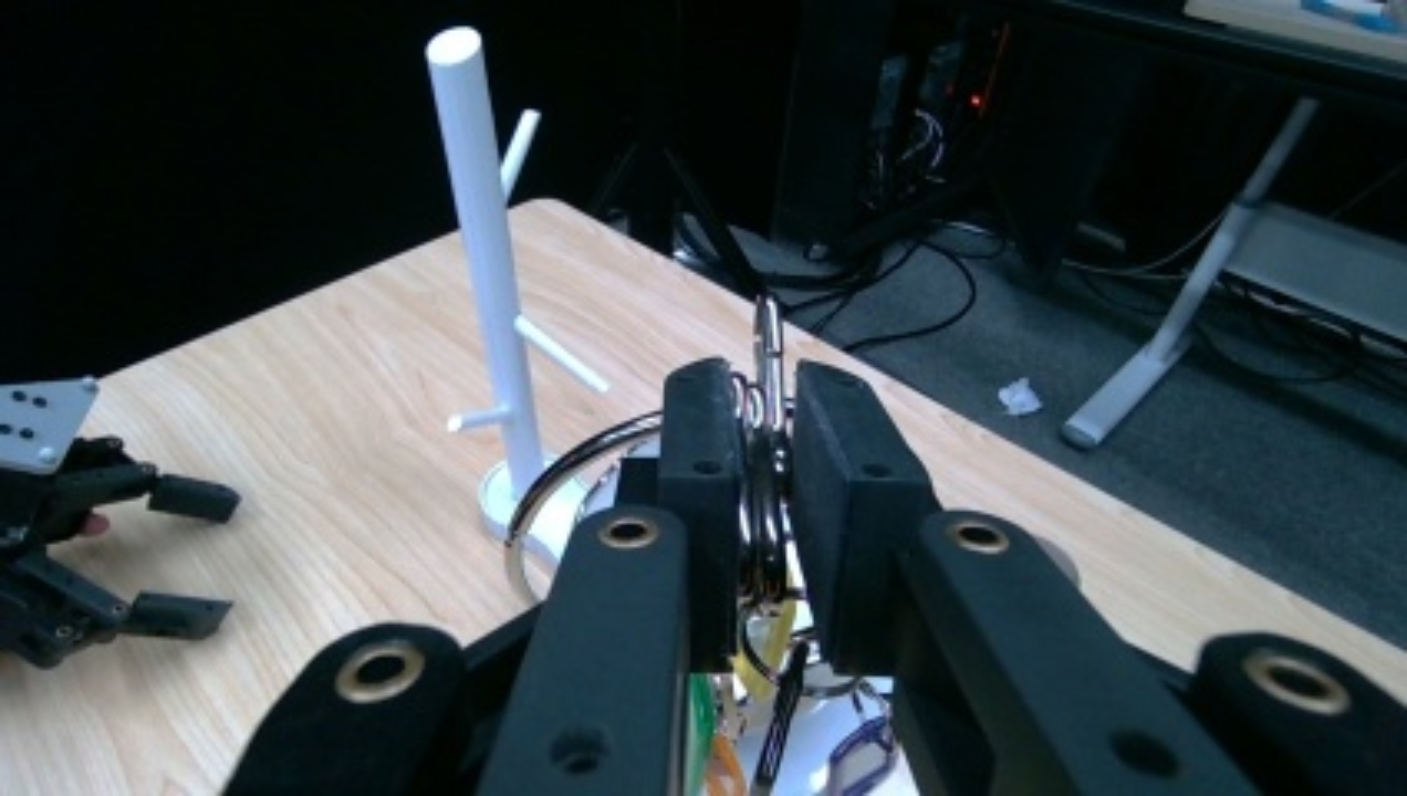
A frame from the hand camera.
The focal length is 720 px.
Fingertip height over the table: 0.261 m
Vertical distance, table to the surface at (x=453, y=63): 0.255 m
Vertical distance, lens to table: 0.342 m
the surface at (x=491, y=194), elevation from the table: 0.202 m
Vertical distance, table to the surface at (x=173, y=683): 0.000 m
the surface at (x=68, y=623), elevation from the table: 0.056 m
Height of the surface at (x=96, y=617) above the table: 0.051 m
